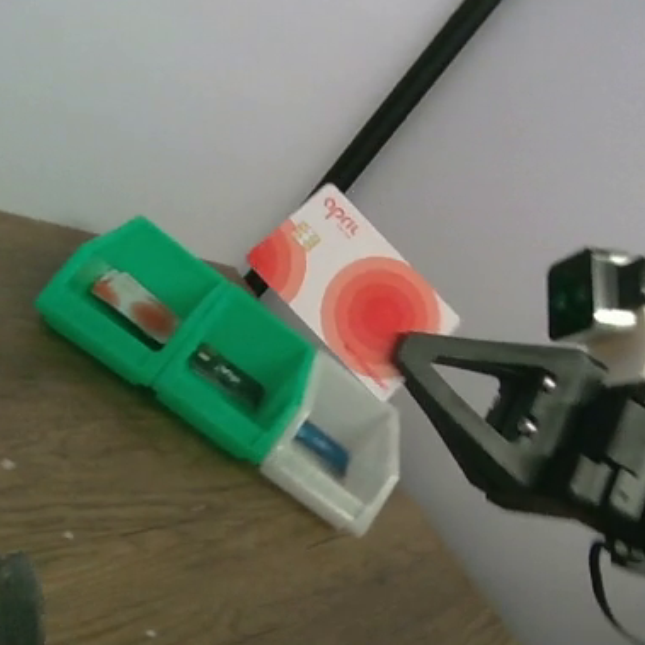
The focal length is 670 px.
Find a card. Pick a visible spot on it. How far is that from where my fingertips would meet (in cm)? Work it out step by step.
Where the fingertips would meet: at (349, 591), depth: about 9.5 cm
Card: at (325, 261), depth: about 28.6 cm
Forward = object depth - fingertip depth = 28.6 - 9.5 = 19.1 cm
Right of the fingertips: about -0.9 cm
Down from the fingertips: about -7.2 cm
Distance = sqrt(forward^2 + right^2 + down^2) = sqrt(19.1^2 + (-0.9)^2 + (-7.2)^2) = 20.4 cm
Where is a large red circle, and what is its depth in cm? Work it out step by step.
Location: (378, 300)
Opposite edges: (339, 353), (414, 272)
Apparent size = sqrt((414 - 339)^2 + (353 - 272)^2) = 110 px
Actual size: about 5.0 cm
Depth = focal length * actual size / apparent size = 670 * 5.0 / 110 = 30.5 cm
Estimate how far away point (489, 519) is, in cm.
81.8
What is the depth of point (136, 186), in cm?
77.8
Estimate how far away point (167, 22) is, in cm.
64.8
